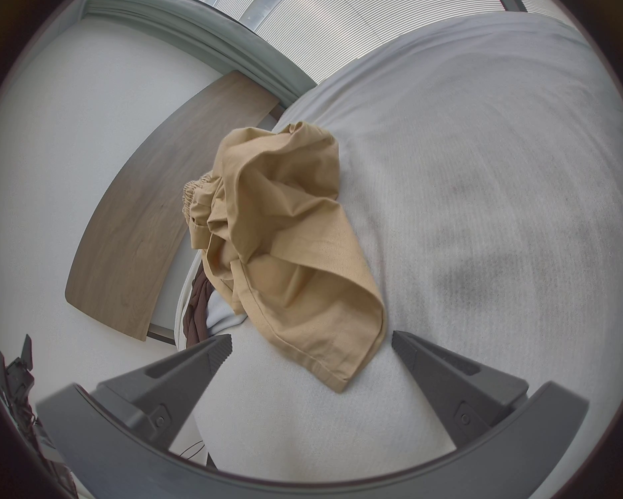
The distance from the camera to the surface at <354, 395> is 0.077 metres.
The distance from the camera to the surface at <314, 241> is 0.130 metres.
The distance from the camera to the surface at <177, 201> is 0.580 metres.
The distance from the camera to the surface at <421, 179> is 0.110 metres.
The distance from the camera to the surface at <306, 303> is 0.125 metres.
